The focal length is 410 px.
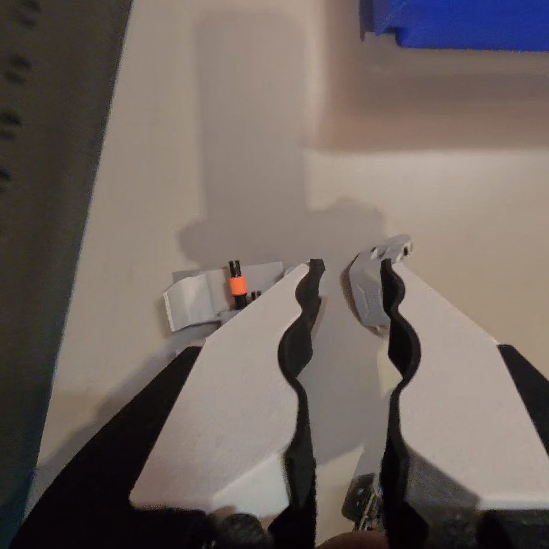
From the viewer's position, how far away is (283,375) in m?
0.09

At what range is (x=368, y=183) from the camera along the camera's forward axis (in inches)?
8.27

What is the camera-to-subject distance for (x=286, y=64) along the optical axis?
206 mm

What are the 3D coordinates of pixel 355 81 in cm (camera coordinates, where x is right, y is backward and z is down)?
(4.3, -20.6, -9.5)

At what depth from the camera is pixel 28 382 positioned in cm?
20.9

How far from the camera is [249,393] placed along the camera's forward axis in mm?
82

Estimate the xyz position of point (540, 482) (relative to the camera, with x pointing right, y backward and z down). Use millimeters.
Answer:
(42, -56, 33)

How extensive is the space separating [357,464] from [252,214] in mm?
150

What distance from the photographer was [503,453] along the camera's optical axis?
62 millimetres

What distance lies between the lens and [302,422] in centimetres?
7.4

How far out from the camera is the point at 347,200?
0.692ft

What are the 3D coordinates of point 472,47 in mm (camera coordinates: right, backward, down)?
(100, -196, -112)

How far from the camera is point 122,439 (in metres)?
0.08
